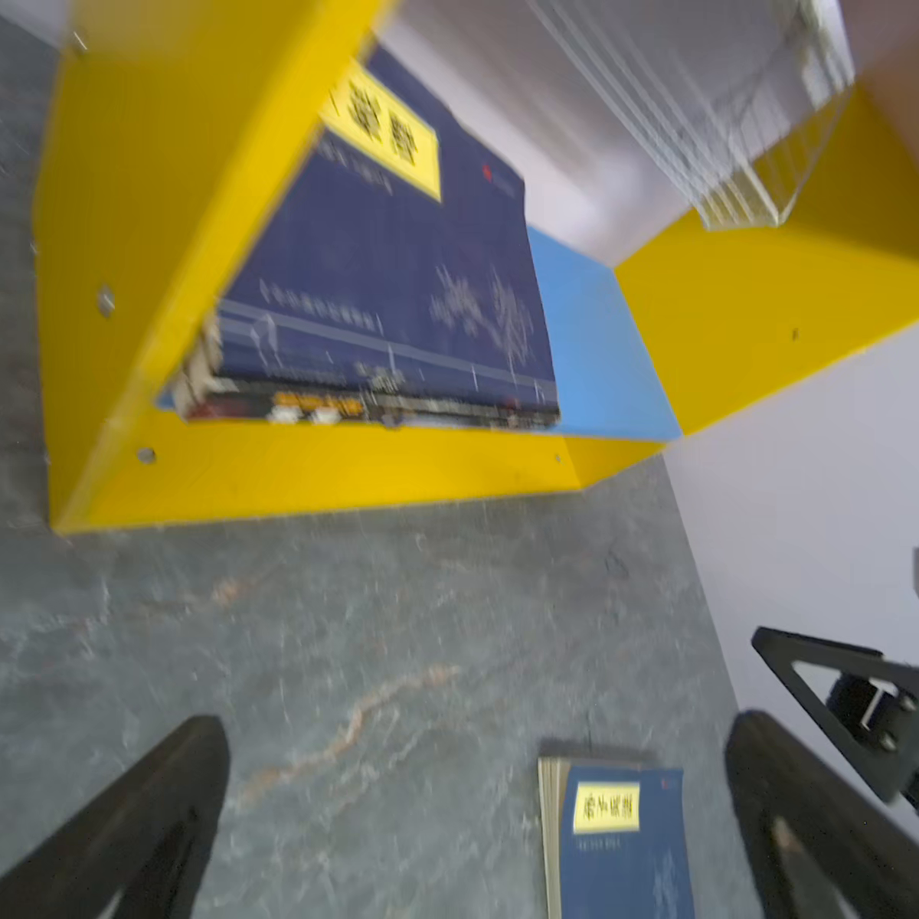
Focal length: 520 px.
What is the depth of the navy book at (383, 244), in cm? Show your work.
True size ≈ 13.9 cm
Edge pixels: (373, 392), (397, 62)
Size in the image = √((397 - 373)² + (392 - 62)²) = 331 px
Depth = focal length · true size / size in the image = 520 · 13.9 / 331 = 21.8 cm
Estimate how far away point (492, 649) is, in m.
0.437
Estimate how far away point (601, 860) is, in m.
0.408
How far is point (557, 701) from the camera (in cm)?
46.7
